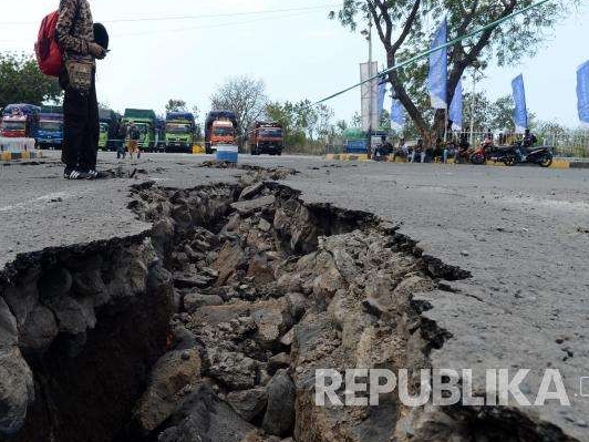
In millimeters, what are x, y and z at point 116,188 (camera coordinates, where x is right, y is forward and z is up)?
(-1501, 5165, 271)

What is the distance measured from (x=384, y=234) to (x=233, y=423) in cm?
142

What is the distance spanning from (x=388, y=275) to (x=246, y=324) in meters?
1.24

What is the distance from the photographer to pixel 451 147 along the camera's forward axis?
23.4m

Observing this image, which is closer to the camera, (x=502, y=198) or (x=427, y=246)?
(x=427, y=246)

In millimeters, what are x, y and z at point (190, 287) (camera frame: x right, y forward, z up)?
(-820, 4856, -527)

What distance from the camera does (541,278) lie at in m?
2.50

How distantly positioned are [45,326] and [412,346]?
139cm

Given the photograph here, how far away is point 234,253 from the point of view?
5657 millimetres

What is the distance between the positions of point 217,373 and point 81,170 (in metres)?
3.63

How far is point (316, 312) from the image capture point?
337cm

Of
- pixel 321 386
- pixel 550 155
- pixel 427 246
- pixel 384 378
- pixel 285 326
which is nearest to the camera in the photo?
pixel 384 378

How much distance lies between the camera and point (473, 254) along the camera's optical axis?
9.47 feet

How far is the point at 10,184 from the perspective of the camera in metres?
5.79

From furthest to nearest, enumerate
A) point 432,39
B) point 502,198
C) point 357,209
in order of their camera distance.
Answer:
point 432,39, point 502,198, point 357,209

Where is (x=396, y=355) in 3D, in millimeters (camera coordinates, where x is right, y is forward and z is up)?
(342, 2096, -450)

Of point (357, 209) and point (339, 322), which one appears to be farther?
point (357, 209)

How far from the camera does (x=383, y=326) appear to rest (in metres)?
2.38

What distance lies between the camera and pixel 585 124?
22.7 meters

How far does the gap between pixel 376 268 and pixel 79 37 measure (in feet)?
11.4

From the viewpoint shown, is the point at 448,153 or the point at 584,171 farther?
the point at 448,153

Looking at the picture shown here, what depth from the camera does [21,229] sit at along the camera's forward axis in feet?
9.60

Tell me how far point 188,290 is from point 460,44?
66.6 ft
